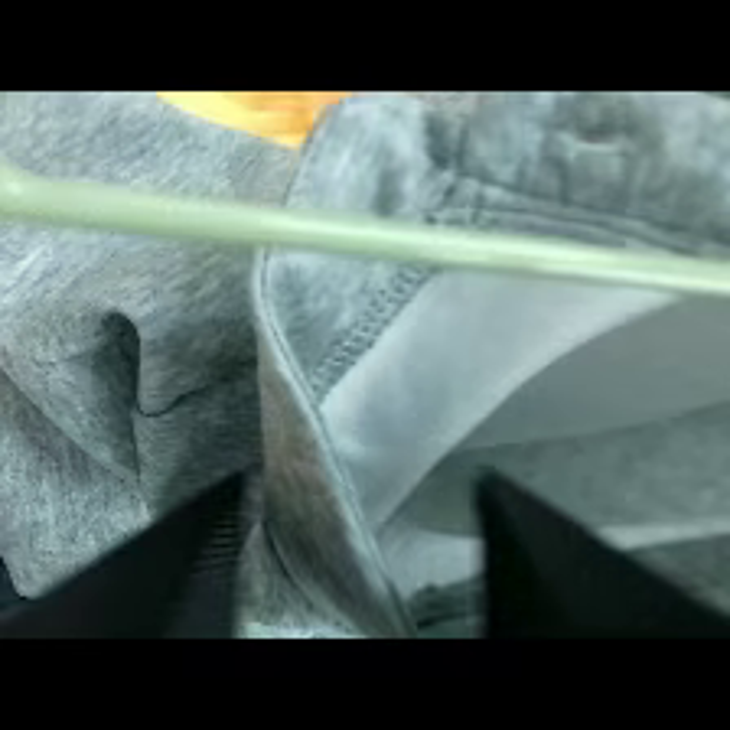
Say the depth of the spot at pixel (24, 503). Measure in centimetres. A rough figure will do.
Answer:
about 25 centimetres
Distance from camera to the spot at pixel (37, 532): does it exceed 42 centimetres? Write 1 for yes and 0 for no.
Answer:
0
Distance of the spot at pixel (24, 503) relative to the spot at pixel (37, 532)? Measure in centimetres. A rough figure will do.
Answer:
about 1 centimetre
